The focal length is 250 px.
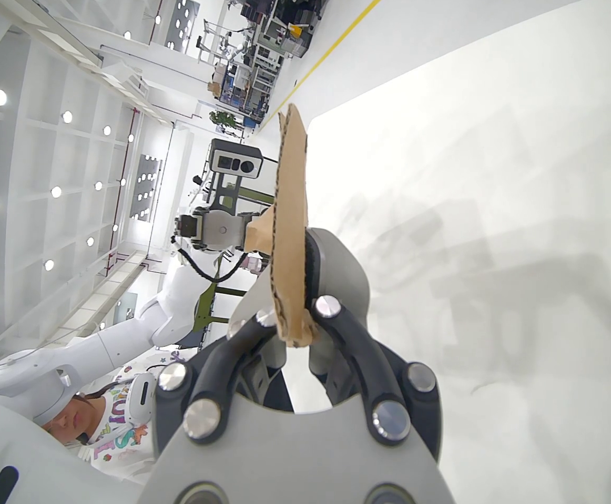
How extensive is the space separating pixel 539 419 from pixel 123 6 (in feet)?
21.91

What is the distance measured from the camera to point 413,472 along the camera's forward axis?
0.05 metres

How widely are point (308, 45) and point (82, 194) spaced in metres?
5.41

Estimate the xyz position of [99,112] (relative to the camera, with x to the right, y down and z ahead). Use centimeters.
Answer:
(-425.2, -286.3, 485.0)

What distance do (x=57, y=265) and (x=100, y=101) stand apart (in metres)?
3.42

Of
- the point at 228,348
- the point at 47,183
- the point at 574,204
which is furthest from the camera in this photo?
the point at 47,183

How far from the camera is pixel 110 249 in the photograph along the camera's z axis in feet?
20.47

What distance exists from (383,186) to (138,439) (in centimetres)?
95.5

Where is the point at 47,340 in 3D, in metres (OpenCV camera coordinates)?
(-5.020, 1.736, 4.635)

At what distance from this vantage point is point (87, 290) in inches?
219.02

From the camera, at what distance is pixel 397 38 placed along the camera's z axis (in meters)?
1.36

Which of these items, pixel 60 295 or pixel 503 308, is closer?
pixel 503 308

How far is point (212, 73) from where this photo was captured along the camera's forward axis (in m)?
4.22

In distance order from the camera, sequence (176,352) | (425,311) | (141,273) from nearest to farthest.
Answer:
1. (425,311)
2. (176,352)
3. (141,273)

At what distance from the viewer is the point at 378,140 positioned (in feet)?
1.22

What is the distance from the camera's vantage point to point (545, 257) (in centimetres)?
15.8

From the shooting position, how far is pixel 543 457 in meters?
0.14

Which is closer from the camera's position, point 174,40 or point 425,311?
point 425,311

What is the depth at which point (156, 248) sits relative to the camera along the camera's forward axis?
632.8 cm

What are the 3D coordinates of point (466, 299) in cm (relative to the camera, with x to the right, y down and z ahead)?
(13.7, 4.0, 20.8)

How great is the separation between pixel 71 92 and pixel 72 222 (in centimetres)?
250.9

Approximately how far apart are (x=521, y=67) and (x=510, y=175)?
0.10 metres

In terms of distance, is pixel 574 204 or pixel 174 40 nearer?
pixel 574 204
